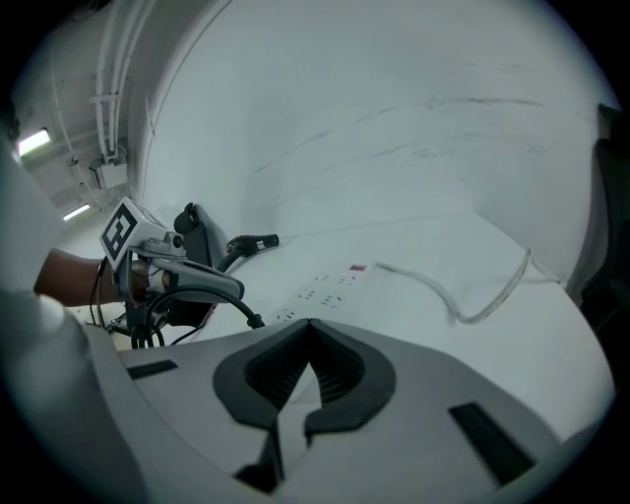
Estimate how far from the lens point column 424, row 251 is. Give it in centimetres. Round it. About 24cm from the camera.
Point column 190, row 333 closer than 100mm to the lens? nope
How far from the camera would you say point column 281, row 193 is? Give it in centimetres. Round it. Approximately 54cm.
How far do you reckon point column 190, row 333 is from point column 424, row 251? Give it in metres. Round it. The distance is about 0.48m.
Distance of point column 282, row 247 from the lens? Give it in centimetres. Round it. 52cm, roughly.
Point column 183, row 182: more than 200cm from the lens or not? nope
